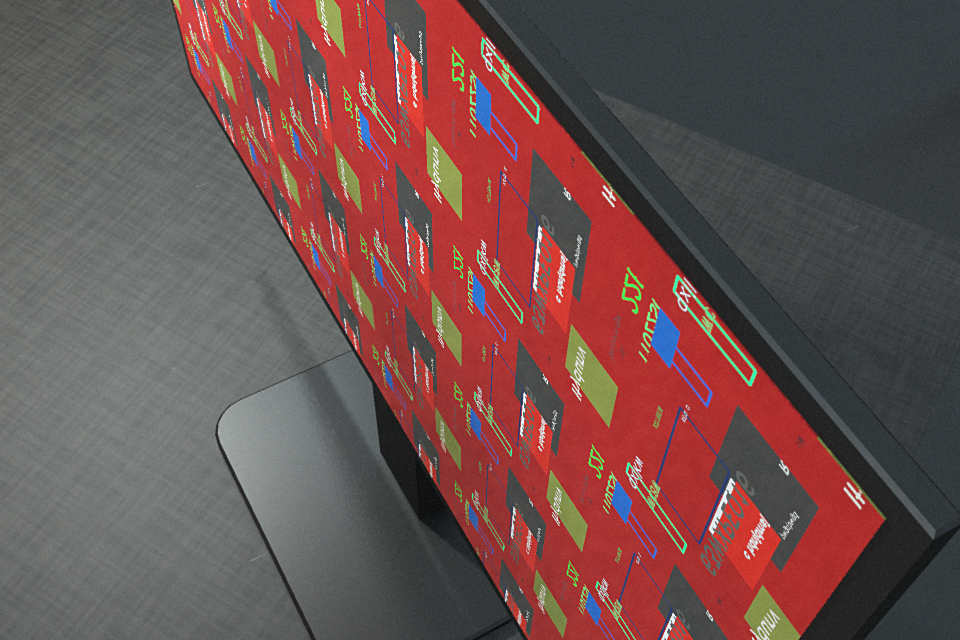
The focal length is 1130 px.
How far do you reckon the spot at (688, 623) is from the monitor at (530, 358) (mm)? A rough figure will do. roughly 94 millimeters
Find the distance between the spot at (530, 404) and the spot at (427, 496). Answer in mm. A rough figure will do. roughly 325 millimeters
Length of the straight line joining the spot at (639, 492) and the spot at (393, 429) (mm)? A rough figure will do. roughly 358 millimeters
